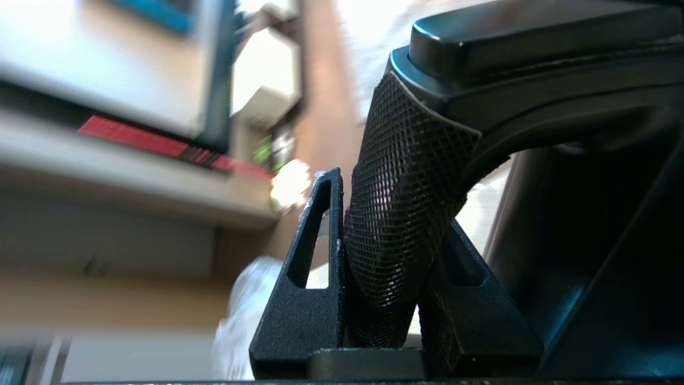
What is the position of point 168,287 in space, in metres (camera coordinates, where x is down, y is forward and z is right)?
(0.700, 2.567, -1.307)

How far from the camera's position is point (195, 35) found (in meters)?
2.867

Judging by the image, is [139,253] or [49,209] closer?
[49,209]

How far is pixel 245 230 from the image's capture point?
2613 millimetres

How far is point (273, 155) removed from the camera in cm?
276.6

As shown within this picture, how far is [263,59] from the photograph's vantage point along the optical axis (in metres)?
2.577

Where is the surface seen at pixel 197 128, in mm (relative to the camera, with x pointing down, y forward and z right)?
(-478, 2456, -1037)

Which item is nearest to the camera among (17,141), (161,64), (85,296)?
(17,141)

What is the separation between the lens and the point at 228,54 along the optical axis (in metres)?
3.023

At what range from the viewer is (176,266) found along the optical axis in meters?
2.715

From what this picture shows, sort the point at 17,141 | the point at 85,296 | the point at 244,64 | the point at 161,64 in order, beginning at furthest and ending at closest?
the point at 244,64, the point at 161,64, the point at 85,296, the point at 17,141

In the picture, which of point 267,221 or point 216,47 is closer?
point 267,221

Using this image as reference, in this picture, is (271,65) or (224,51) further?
(224,51)

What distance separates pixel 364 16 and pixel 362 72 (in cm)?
46.7

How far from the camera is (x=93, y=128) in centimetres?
199.3

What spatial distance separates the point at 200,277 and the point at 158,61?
5.563 feet

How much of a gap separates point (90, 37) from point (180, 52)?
58.6 cm

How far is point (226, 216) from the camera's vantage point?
2.375 metres

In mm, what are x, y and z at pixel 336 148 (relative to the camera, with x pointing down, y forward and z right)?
(-300, 2224, -30)

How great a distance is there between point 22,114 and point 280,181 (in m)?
1.489

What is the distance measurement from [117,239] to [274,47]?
74.69 inches

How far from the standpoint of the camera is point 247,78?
2.672 metres

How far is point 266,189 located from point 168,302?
3.561 feet
